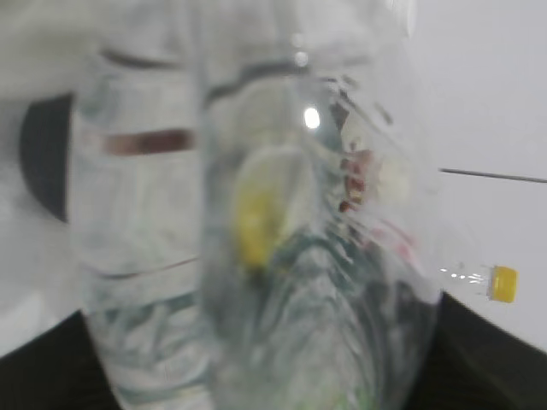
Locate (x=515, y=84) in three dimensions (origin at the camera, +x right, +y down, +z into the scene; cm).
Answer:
(23.5, -10.2, 41.4)

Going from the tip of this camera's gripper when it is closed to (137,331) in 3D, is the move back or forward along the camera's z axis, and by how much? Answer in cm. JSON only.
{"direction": "back", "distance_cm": 3.2}

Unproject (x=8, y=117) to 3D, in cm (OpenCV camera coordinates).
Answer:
(-13.0, -3.5, 20.6)

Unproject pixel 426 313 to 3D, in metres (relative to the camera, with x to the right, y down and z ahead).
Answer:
(0.030, 0.024, 0.083)

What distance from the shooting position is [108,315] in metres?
0.082

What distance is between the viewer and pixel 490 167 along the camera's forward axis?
1.316ft

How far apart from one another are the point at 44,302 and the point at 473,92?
1.291 ft

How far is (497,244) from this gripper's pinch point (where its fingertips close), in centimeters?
34.2

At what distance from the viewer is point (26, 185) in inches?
8.61

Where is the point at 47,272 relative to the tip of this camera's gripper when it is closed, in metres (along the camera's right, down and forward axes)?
(-0.125, 0.021, 0.114)

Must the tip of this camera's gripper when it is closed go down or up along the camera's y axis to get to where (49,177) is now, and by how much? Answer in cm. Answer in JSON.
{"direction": "up", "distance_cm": 3.2}

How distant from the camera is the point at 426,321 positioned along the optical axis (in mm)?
81

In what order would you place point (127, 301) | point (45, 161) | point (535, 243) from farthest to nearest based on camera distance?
point (535, 243)
point (45, 161)
point (127, 301)

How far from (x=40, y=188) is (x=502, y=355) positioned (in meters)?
0.215

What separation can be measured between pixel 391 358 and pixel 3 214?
0.199 m

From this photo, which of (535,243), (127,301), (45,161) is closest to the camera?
(127,301)

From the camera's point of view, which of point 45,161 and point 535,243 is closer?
point 45,161

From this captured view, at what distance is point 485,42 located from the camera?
414mm

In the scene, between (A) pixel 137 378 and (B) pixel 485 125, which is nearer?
(A) pixel 137 378

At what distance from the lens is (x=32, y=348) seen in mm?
71

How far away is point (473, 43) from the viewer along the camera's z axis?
1.350 feet

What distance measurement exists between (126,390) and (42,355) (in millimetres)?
21

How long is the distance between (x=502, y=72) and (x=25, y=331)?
44.5 cm

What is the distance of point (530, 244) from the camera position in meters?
0.398

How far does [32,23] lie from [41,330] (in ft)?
0.535

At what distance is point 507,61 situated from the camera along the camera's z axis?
16.34 inches
